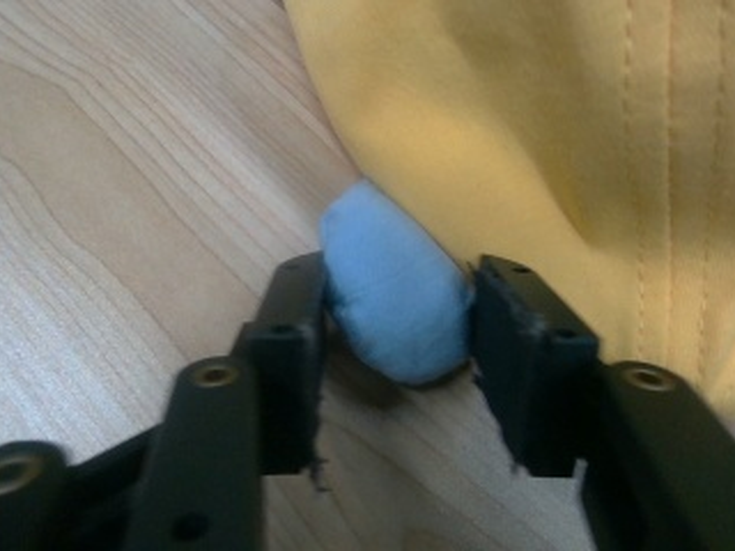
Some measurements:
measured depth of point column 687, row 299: 4 in
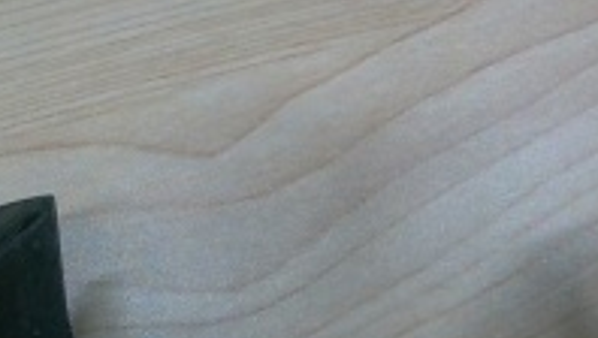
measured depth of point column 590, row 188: 5 in
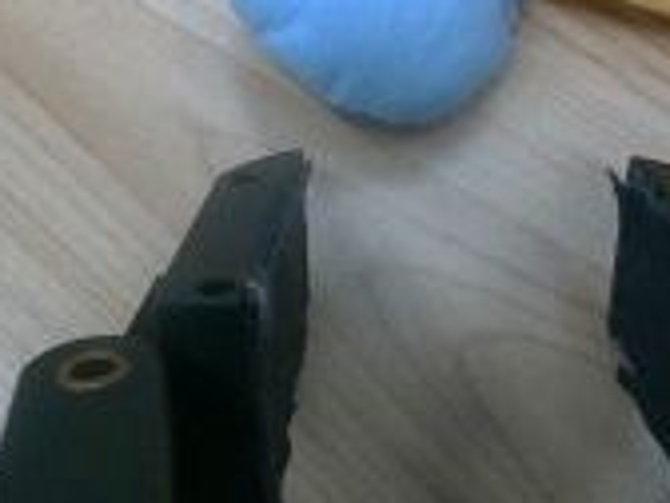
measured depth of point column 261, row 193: 3 in
